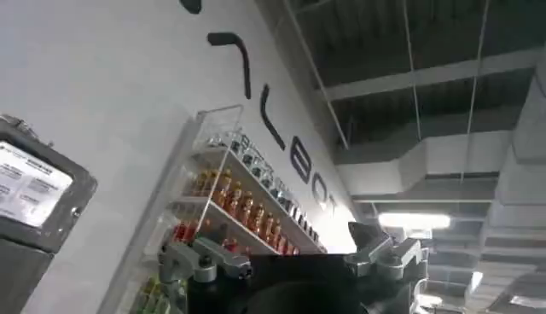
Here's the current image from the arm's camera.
**Question:** Tell me the distance from the viewpoint to pixel <16, 270>. Use a full sentence.
**Answer:** The depth of pixel <16, 270> is 0.373 m.

